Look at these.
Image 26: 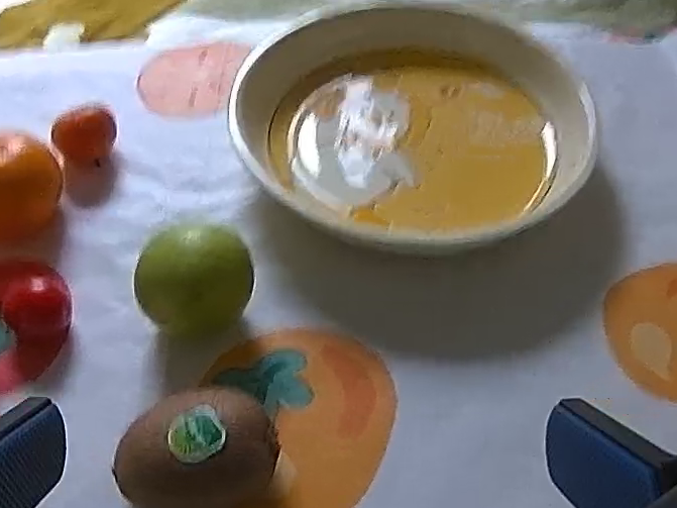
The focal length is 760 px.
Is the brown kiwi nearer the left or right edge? left
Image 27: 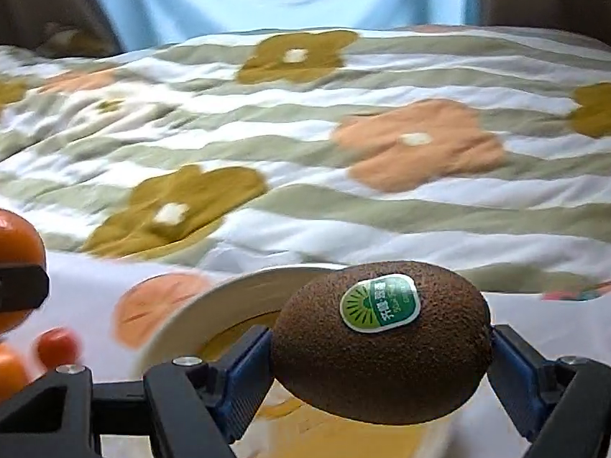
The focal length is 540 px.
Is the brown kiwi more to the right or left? right
